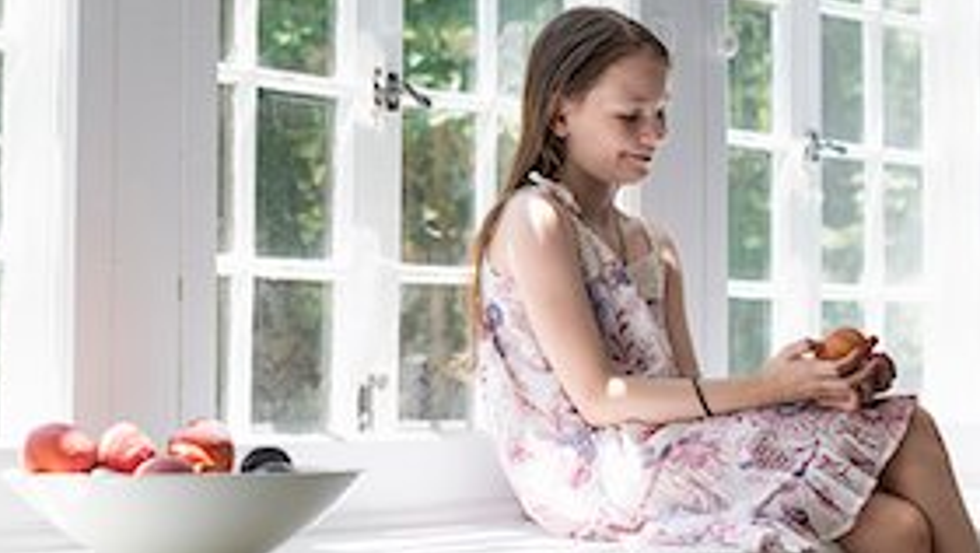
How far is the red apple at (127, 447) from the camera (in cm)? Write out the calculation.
Edges: (97, 448), (157, 448)
True size ≈ 6.2 cm
Size in pixels = 157 - 97 = 60 px
Focal length ≈ 1860 px
Distance from the camera = focal length · true size / size in pixels = 1860 · 6.2 / 60 = 192.2 cm
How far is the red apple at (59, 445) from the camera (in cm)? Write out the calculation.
Edges: (20, 449), (98, 449)
True size ≈ 7.9 cm
Size in pixels = 98 - 20 = 78 px
Distance from the camera = focal length · true size / size in pixels = 1860 · 7.9 / 78 = 188.4 cm
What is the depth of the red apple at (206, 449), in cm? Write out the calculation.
Edges: (168, 446), (235, 446)
True size ≈ 7.0 cm
Size in pixels = 235 - 168 = 67 px
Distance from the camera = focal length · true size / size in pixels = 1860 · 7.0 / 67 = 194.3 cm
